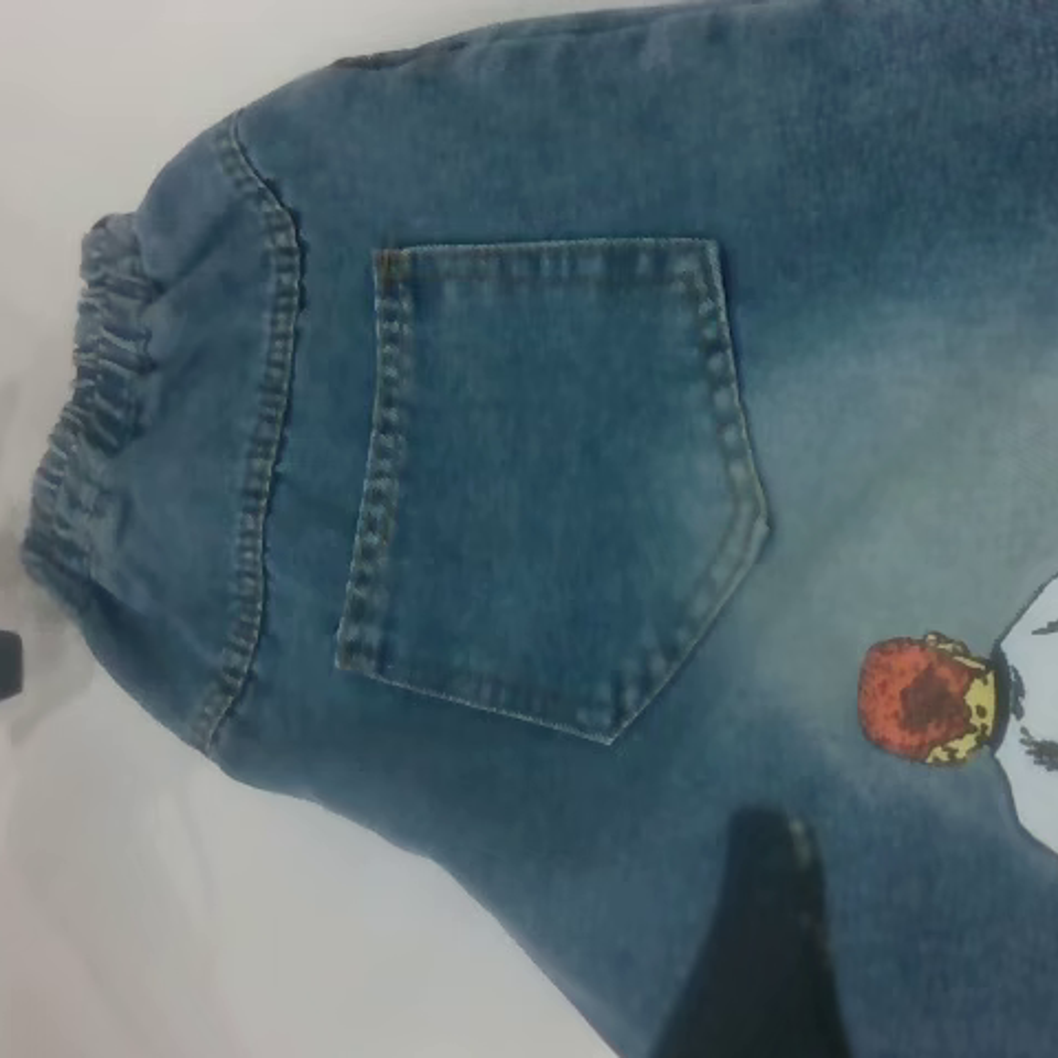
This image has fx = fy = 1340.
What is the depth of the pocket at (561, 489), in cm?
33.9
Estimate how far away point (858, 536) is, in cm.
29.0
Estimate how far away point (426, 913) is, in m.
0.371
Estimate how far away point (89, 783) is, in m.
0.476
